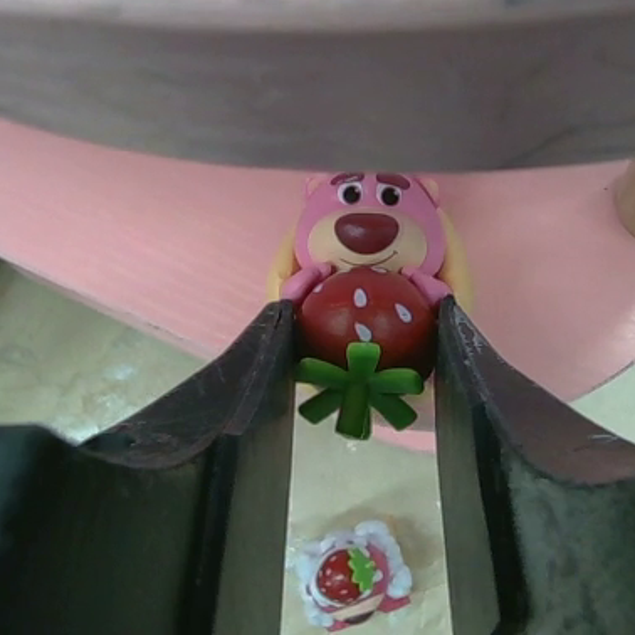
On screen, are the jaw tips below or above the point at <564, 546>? above
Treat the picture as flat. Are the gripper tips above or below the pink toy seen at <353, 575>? above
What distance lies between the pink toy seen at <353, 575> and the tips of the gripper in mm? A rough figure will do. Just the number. 178
